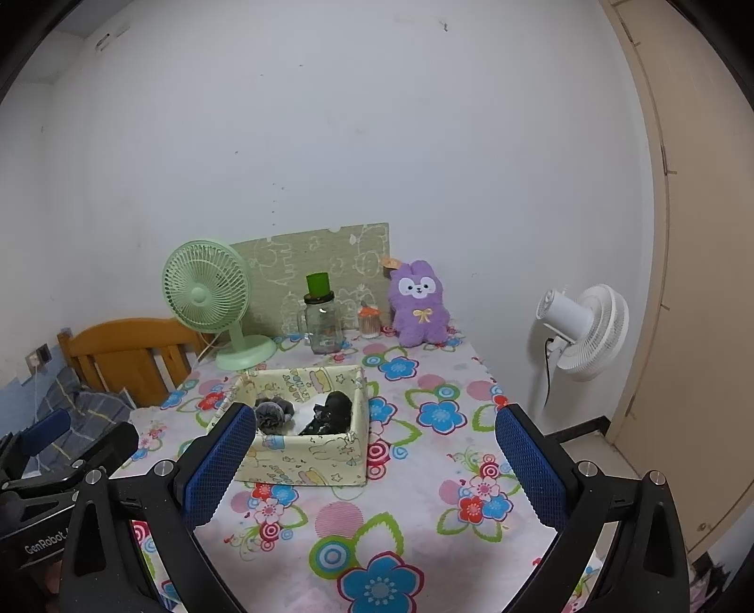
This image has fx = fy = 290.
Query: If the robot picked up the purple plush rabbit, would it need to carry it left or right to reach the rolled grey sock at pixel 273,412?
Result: left
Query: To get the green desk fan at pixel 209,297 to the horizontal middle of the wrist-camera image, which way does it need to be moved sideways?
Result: right
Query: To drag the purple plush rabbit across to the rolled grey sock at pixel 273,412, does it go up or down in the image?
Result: down
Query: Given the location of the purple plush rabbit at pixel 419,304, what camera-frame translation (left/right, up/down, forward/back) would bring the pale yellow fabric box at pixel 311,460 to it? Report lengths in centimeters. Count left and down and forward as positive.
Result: [-17.7, -20.3, 36.4]
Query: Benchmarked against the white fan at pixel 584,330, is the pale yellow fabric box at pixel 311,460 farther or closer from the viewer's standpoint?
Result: closer
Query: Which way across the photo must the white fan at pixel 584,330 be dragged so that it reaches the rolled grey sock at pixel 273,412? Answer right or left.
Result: left
